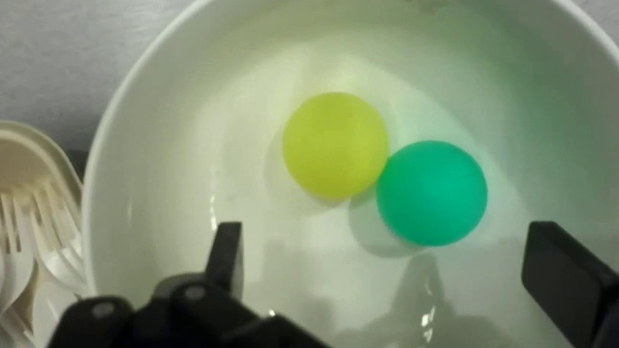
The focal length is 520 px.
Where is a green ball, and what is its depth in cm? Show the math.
Location: (432, 194)
Endpoints: (375, 194), (487, 194)
Size in pixels = 487 - 375 = 112 px
Physical size ≈ 4.0 cm
Distance from the camera = focal length · physical size / size in pixels = 520 · 4.0 / 112 = 18.6 cm
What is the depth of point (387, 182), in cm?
19.2
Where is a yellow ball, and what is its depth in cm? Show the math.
Location: (335, 145)
Endpoints: (298, 108), (374, 184)
Size in pixels = √((374 - 298)² + (184 - 108)²) = 107 px
Physical size ≈ 4.0 cm
Distance from the camera = focal length · physical size / size in pixels = 520 · 4.0 / 107 = 19.4 cm
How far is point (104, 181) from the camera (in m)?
0.167
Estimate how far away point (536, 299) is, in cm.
15.2
